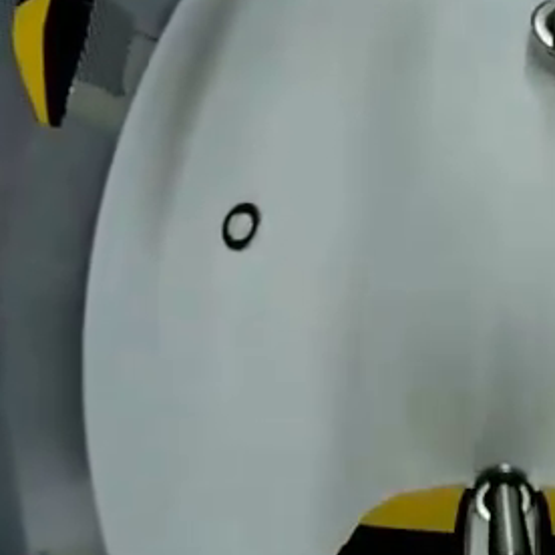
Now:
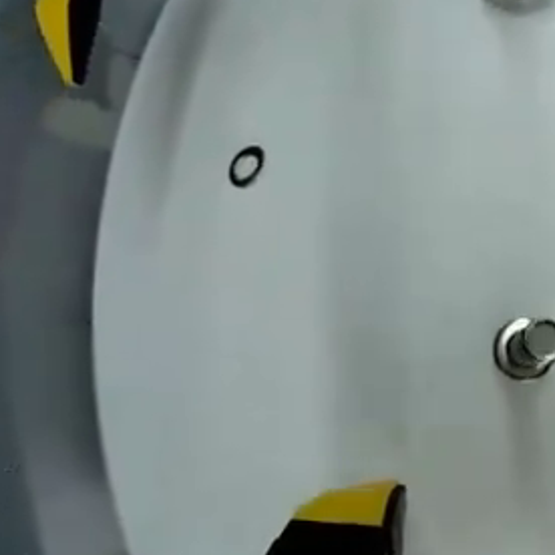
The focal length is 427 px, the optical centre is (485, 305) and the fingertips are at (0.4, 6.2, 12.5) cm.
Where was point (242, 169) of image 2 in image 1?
[236, 229]
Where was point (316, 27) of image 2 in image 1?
[335, 62]
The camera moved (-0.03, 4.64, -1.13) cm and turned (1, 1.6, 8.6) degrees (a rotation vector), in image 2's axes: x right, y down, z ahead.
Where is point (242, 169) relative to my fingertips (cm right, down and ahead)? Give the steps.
Same point in image 1: (236, 229)
Lens distortion: too large to triangulate
Depth ≈ 15.7 cm
Right of the camera ≈ -10.5 cm
Down from the camera ≈ -5.9 cm
From the fingertips = (right, down, depth) - fingertips = (-10.5, -5.9, 15.7) - (0.4, 6.2, 12.5) = (-10.9, -12.1, 3.2) cm
Between the fingers? no
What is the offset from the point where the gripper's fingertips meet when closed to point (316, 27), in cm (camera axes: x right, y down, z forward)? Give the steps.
Same point in image 1: (335, 62)
Lens distortion: too large to triangulate
Depth ≈ 16.8 cm
Right of the camera ≈ -8.4 cm
Down from the camera ≈ -13.9 cm
From the fingertips = (right, down, depth) - fingertips = (-8.4, -13.9, 16.8) - (0.4, 6.2, 12.5) = (-8.8, -20.1, 4.3) cm
Between the fingers? no
